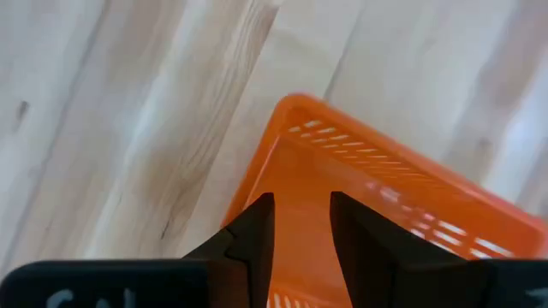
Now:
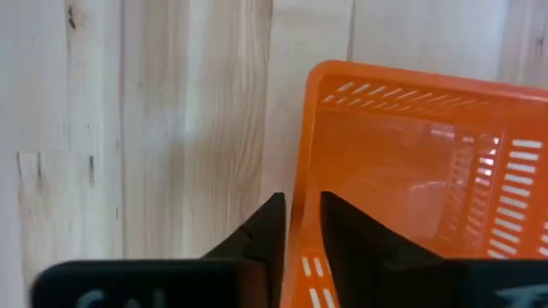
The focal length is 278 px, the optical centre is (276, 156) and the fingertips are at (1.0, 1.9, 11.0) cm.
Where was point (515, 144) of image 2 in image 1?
[442, 225]
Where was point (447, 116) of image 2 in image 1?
[396, 182]
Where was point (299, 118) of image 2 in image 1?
[259, 136]
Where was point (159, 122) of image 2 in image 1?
[115, 109]
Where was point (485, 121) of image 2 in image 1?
[425, 197]
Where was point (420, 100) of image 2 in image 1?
[377, 159]
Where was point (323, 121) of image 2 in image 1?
[283, 149]
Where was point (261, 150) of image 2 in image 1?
[214, 155]
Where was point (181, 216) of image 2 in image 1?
[99, 215]
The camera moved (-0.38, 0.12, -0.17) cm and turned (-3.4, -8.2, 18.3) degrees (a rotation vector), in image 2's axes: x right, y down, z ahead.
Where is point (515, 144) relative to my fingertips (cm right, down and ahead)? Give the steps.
Same point in image 1: (442, 225)
Lens distortion: small
Without the rotation = (442, 225) rotated by (3.4, 8.2, -18.3) degrees = (512, 147)
Disparity in x = 512 − 515 = -3 px, too small to triangulate
Estimated depth ≈ 15.5 cm
Right of the camera ≈ 13.5 cm
Down from the camera ≈ -0.7 cm
From the fingertips = (right, down, depth) − fingertips = (13.5, -0.7, 15.5) − (1.0, 1.9, 11.0) = (12.5, -2.6, 4.5) cm
Is that point where the fingertips would close? no
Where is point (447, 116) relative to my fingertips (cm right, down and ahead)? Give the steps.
Same point in image 1: (396, 182)
Lens distortion: small
Without the rotation = (396, 182) rotated by (3.4, 8.2, -18.3) degrees = (446, 118)
Disparity in y = 118 − 116 = 2 px, too small to triangulate
Estimated depth ≈ 15.1 cm
Right of the camera = (x − centre x) × depth ÷ focal length = (447 − 276) × 15.1 ÷ 278 = 9.3 cm
Down from the camera = (y − centre y) × depth ÷ focal length = (116 − 156) × 15.1 ÷ 278 = -2.2 cm
From the fingertips = (right, down, depth) − fingertips = (9.3, -2.2, 15.1) − (1.0, 1.9, 11.0) = (8.3, -4.1, 4.1) cm
Is that point where the fingertips would close? no
